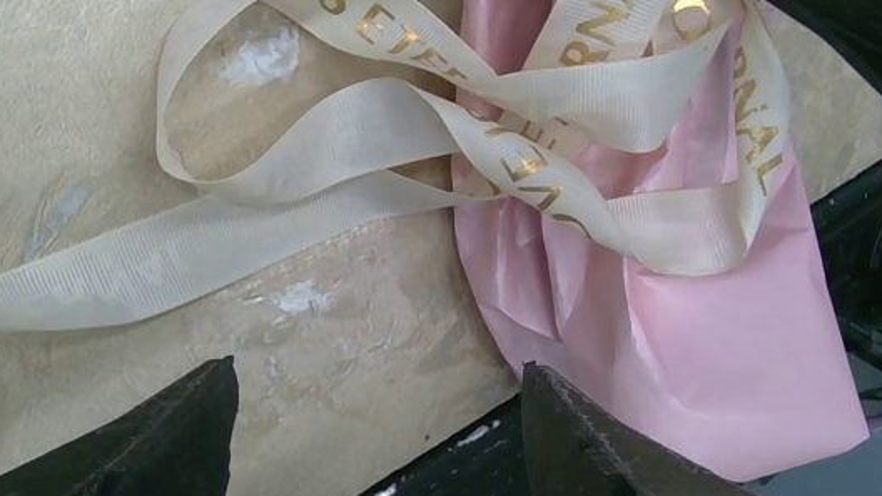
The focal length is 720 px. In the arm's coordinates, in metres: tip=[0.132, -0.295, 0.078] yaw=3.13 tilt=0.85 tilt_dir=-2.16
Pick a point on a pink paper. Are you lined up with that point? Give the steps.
Pink paper: pixel (709, 358)
Spot straight below the gripper: (259, 310)
Gap right in the image ~ 0.110 m
Gap up in the image ~ -0.013 m
Image right, in the arm's axes = (cos(yaw), sin(yaw)) = (cos(3.13), sin(3.13)) = (-1.000, 0.012)
Image up, in the arm's axes = (-sin(yaw), cos(yaw)) = (-0.012, -1.000)
Move = gap right * image right + gap up * image up = 0.110 * (-1.000, 0.012) + (-0.013) * (-0.012, -1.000) = (-0.110, 0.014) m
Goal = tip + move = (0.132, -0.295) + (-0.110, 0.014) = (0.022, -0.281) m
Length of the move = sqrt((-0.110)**2 + 0.014**2) = 0.111 m
Lined up (within 0.02 m)? 0.111 >= 0.02, so no
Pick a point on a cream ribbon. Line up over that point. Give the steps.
Cream ribbon: pixel (319, 186)
Spot straight below the gripper: (259, 310)
Gap right in the image ~ 0.012 m
Gap up in the image ~ 0.036 m
Image right, in the arm's axes = (cos(yaw), sin(yaw)) = (cos(3.13), sin(3.13)) = (-1.000, 0.012)
Image up, in the arm's axes = (-sin(yaw), cos(yaw)) = (-0.012, -1.000)
Move = gap right * image right + gap up * image up = 0.012 * (-1.000, 0.012) + 0.036 * (-0.012, -1.000) = (-0.012, -0.036) m
Goal = tip + move = (0.132, -0.295) + (-0.012, -0.036) = (0.120, -0.331) m
Length of the move = sqrt((-0.012)**2 + (-0.036)**2) = 0.038 m
Lined up before the move (within 0.02 m)? 0.038 >= 0.02, so no
